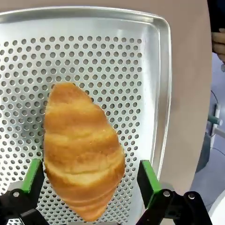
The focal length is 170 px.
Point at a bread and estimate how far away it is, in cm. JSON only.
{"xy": [80, 149], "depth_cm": 11.8}
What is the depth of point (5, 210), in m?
0.078
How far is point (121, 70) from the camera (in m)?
0.153
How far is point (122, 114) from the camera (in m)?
0.165
